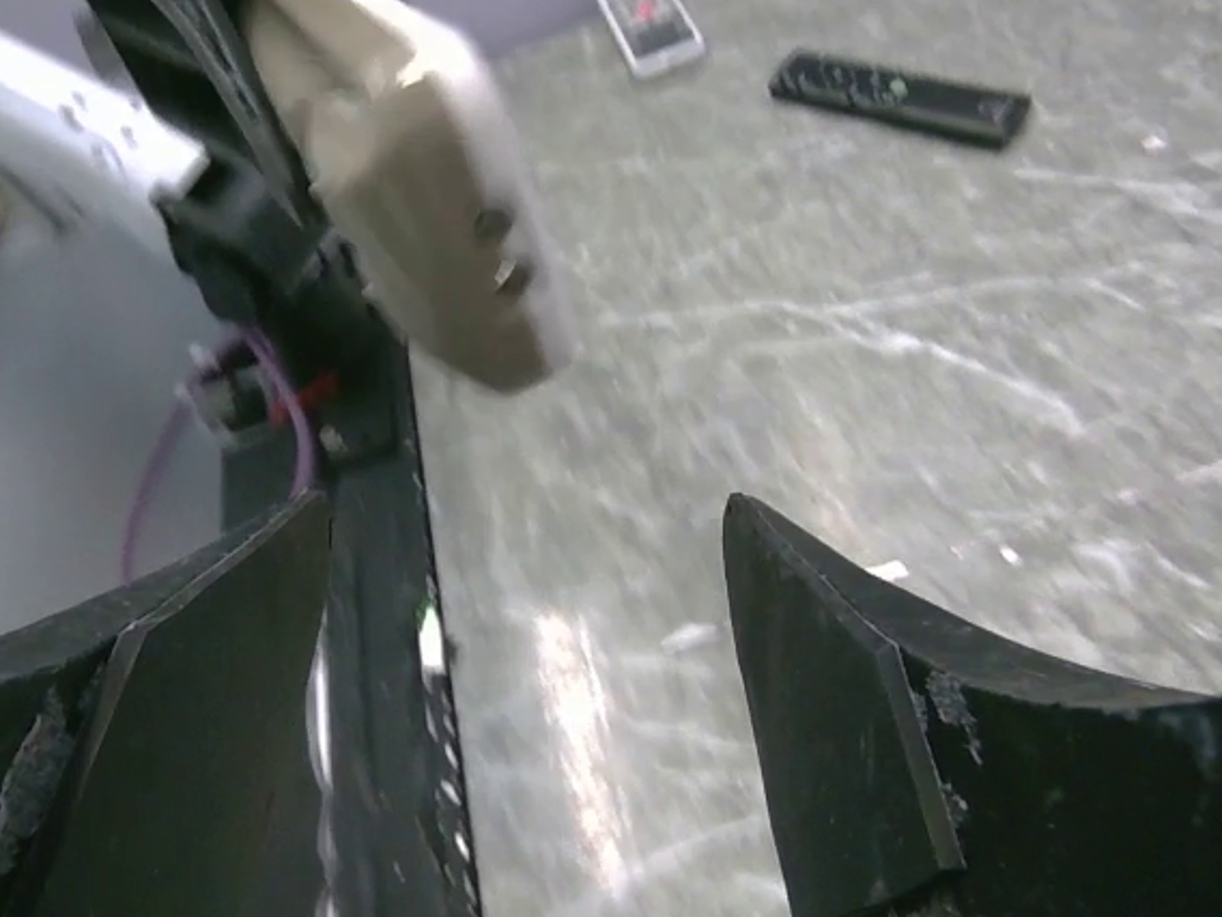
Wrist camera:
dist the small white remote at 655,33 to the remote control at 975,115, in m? 0.238 m or so.
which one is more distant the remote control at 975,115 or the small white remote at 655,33 The small white remote, it's more distant.
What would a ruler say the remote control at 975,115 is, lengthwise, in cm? About 15.4 cm, I think.
